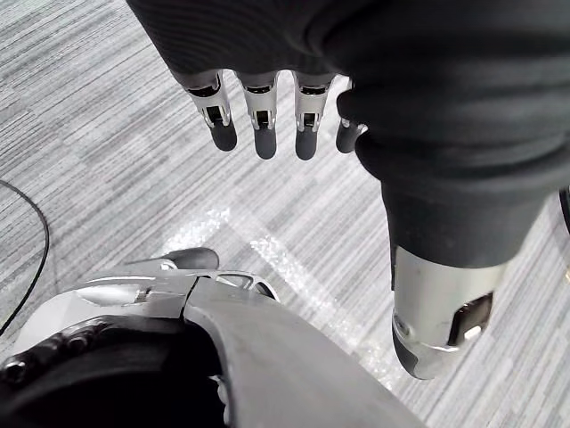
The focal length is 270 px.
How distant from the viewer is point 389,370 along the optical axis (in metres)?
0.60

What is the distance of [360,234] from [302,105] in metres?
0.49

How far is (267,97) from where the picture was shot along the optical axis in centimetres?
14.9

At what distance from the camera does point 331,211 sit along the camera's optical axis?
0.60m

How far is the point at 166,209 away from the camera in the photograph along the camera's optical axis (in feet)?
1.67

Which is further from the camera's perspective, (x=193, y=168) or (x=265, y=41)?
(x=193, y=168)

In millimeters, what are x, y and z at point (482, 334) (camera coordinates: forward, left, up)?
(704, -496, -294)

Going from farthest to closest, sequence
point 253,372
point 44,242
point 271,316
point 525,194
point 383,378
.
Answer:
point 383,378 → point 44,242 → point 271,316 → point 253,372 → point 525,194

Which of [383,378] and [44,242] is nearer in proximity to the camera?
[44,242]

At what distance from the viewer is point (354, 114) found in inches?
2.62

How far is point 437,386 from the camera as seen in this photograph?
2.127ft

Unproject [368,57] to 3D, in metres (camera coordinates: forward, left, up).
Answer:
(0.054, -0.015, 0.033)

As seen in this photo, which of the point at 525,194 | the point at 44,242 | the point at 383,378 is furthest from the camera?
the point at 383,378

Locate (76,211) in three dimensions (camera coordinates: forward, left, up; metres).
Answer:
(0.473, 0.380, 0.018)

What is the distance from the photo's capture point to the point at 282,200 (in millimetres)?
570

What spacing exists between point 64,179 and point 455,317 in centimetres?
60.6

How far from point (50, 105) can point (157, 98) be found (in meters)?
0.18

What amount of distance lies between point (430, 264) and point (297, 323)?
0.305 ft

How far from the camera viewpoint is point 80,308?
0.569 feet

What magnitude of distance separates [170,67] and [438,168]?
0.323ft

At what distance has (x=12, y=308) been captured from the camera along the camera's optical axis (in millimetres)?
434

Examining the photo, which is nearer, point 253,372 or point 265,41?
point 265,41
